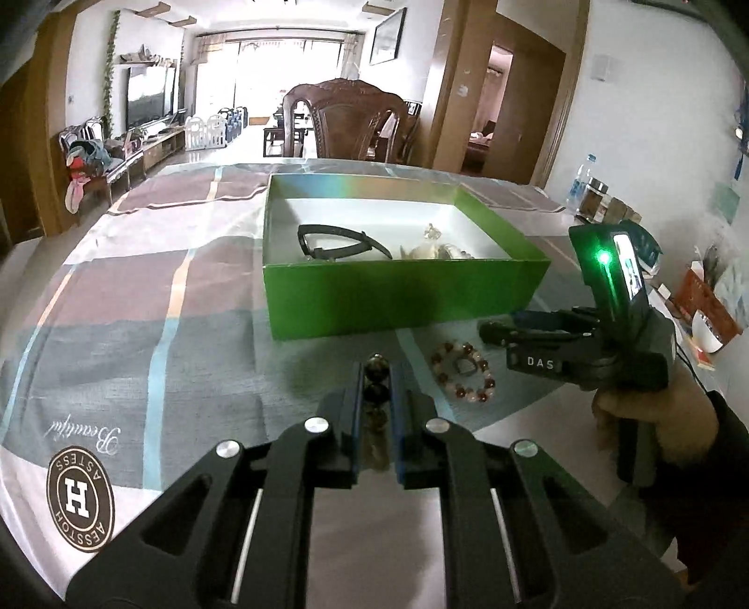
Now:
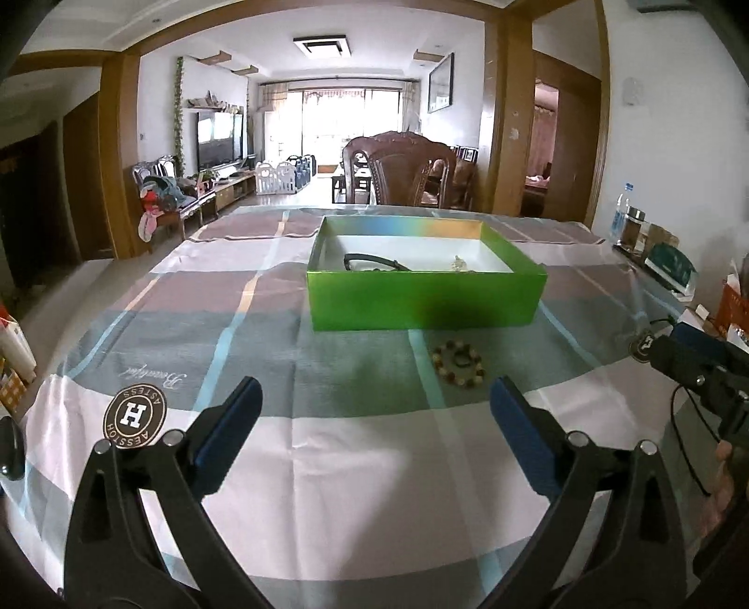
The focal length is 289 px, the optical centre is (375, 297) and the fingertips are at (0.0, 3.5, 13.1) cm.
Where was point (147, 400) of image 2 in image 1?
[84, 474]
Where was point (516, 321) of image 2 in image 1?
[510, 309]
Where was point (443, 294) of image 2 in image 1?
[434, 284]
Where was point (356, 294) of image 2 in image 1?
[327, 292]
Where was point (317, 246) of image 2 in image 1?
[265, 216]
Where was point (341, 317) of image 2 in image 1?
[309, 321]
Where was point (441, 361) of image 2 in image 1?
[443, 372]
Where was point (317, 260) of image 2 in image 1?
[266, 237]
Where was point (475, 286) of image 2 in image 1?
[473, 274]
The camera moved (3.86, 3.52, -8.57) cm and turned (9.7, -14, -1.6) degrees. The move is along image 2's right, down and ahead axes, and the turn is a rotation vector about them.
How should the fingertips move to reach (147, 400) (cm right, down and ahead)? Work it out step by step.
In image 1: (84, 474)
Lens distortion: too large to triangulate
Depth ≈ 19.8 cm
Right of the camera ≈ -21.9 cm
Down from the camera ≈ 9.9 cm
Offset = (right, down, depth) − fingertips = (-21.9, 9.9, 19.8) − (0.0, 3.5, 13.1) = (-21.9, 6.4, 6.7) cm
Between the fingers? no
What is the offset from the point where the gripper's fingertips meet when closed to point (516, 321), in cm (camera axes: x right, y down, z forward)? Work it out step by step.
In image 1: (510, 309)
Lens distortion: small
Corrected for the turn = (510, 309) rotated by (-9.7, 14, 1.6) degrees = (613, 371)
Parallax in x = 613 − 516 = 97 px
Pixels from centre = 613 − 375 = 238 px
Depth = (focal length × move right − pixels from centre × move ahead) / parallax = (289 × 3.86 − 238 × (-8.57)) / 97 = (1115.54 − (-2039.66)) / 97 = 3155.2 / 97 = 32.5 cm
Right of the camera ≈ 17.3 cm
Down from the camera ≈ 2.9 cm
Offset = (right, down, depth) − fingertips = (17.3, 2.9, 32.5) − (0.0, 3.5, 13.1) = (17.3, -0.6, 19.4) cm
Between the fingers? no
